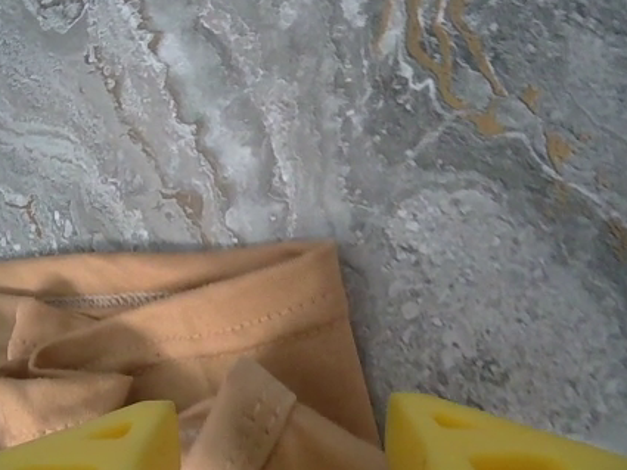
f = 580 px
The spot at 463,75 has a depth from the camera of 130 mm.
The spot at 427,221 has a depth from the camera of 132 mm.
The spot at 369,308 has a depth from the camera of 135 mm.
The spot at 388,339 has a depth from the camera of 133 mm.
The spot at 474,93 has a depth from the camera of 129 mm.
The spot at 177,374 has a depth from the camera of 146 mm.
